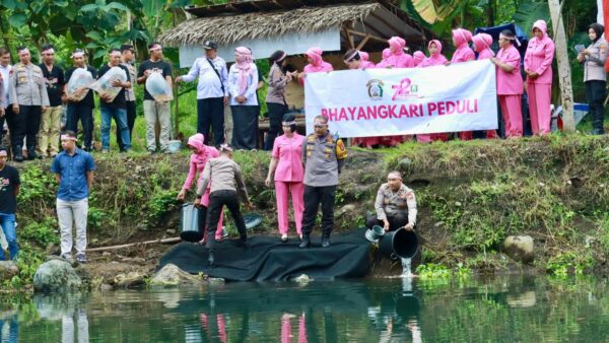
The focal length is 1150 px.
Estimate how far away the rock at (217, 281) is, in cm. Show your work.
Edges: (207, 280), (225, 281)
Actual size ≈ 25.1 cm
Apparent size = √((225 - 207)² + (281 - 280)²) = 18 px
Distance = focal length × actual size / apparent size = 1150 × 25.1 / 18 = 1603.6 cm
